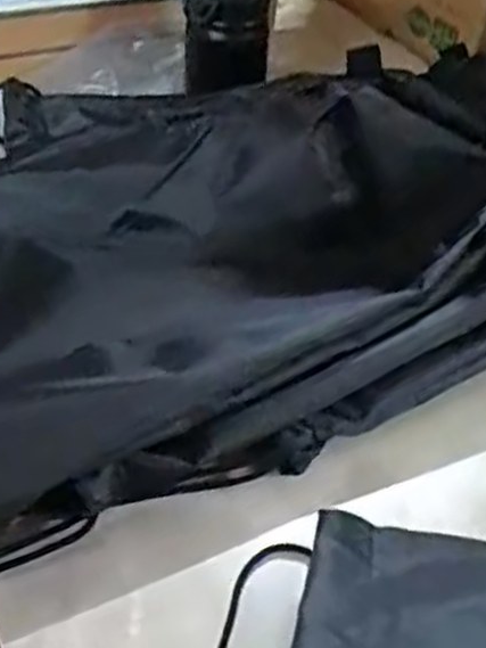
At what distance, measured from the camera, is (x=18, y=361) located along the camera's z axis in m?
0.485

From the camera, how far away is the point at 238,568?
42.3cm

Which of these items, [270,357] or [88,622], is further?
[270,357]

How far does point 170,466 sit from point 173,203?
229mm

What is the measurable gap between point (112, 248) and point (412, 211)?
0.651ft

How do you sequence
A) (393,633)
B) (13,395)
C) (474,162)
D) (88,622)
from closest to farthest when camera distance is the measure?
1. (393,633)
2. (88,622)
3. (13,395)
4. (474,162)

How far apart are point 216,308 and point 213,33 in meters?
0.230

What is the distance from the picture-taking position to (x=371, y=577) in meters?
0.359

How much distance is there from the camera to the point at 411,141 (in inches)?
23.74

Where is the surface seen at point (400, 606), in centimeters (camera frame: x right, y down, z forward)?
(6.1, 11.0, 34.5)

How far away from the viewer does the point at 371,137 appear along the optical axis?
61.1 centimetres

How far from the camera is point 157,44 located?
2.425ft

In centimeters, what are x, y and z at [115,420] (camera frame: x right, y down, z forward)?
(-6.1, 4.7, 42.7)

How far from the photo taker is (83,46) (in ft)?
2.348

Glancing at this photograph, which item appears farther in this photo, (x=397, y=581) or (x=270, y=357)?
(x=270, y=357)

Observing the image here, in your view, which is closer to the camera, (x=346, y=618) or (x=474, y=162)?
(x=346, y=618)

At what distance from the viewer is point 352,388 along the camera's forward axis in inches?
18.82

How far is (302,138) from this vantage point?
2.038 ft

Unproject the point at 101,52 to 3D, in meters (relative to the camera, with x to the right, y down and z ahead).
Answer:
(-0.112, -0.214, 0.723)

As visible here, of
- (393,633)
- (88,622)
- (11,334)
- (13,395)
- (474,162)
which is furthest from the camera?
(474,162)

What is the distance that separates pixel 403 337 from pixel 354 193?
150mm

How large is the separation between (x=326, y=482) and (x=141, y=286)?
0.595ft

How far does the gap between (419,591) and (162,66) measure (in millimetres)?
520
